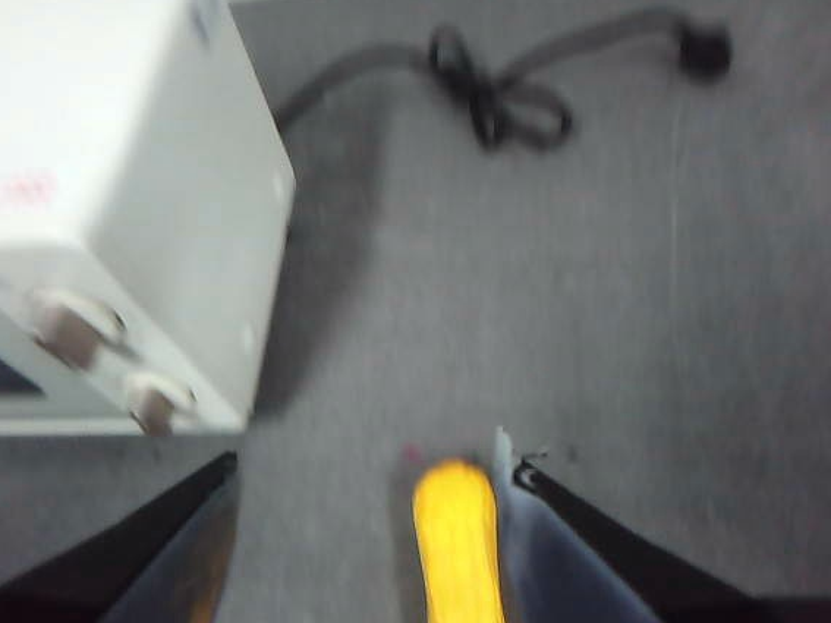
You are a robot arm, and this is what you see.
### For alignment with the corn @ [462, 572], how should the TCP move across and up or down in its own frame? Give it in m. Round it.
0.04 meters right and 0.14 meters down

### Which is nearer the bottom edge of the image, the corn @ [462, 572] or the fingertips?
the corn @ [462, 572]

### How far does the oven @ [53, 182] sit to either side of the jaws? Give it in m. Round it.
0.12 meters left

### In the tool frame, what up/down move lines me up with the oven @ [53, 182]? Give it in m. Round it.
0.04 meters up

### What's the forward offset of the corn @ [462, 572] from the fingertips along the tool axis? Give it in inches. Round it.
5 inches

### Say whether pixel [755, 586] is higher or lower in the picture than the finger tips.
lower

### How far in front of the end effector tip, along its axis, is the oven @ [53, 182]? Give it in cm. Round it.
14 centimeters

